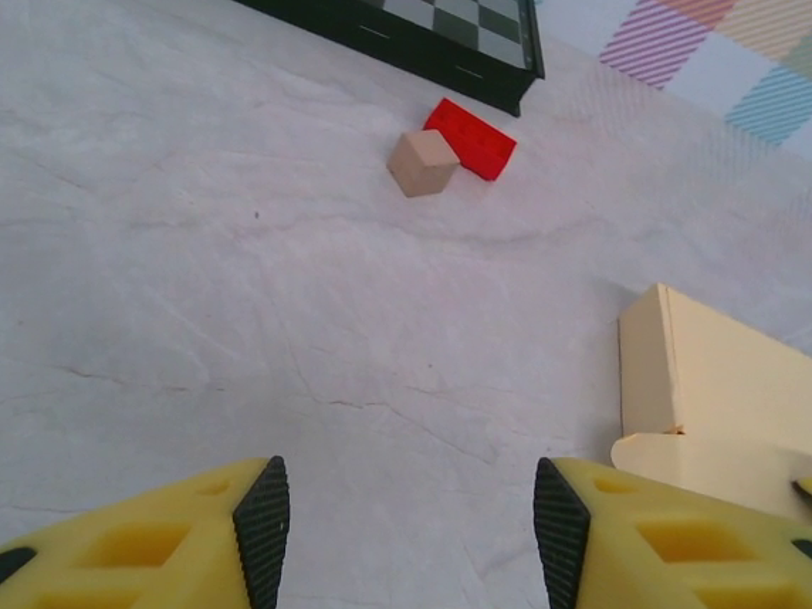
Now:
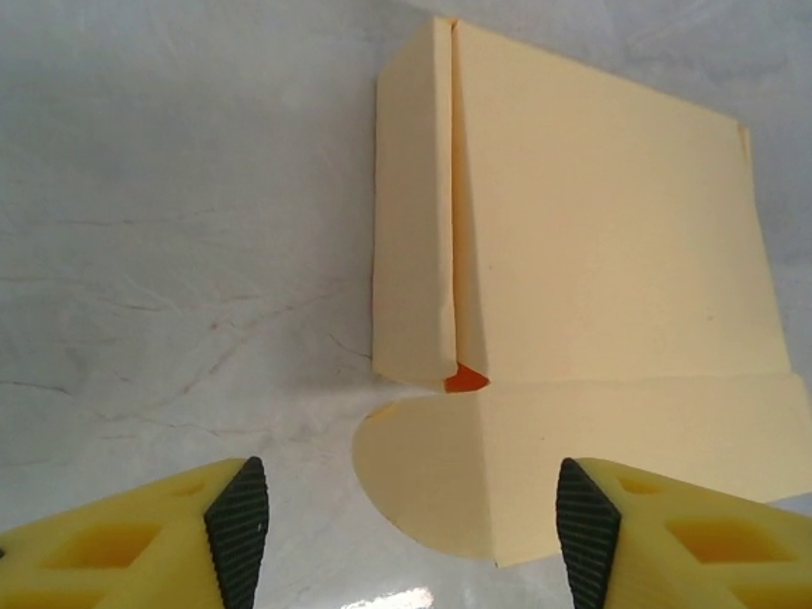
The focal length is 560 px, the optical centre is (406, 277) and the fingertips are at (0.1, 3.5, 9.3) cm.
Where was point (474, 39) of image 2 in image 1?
[676, 295]
